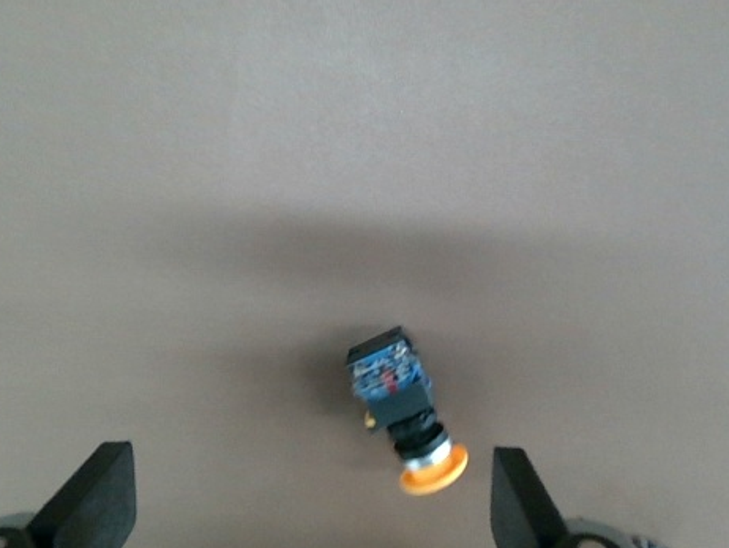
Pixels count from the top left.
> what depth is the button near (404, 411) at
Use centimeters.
roughly 30.9 centimeters
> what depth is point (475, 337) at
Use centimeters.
roughly 33.7 centimeters
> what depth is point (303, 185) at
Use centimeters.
roughly 32.1 centimeters
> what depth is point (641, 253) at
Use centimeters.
roughly 32.6 centimeters
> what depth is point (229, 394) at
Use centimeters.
roughly 34.4 centimeters
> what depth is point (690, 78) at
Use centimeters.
roughly 30.8 centimeters
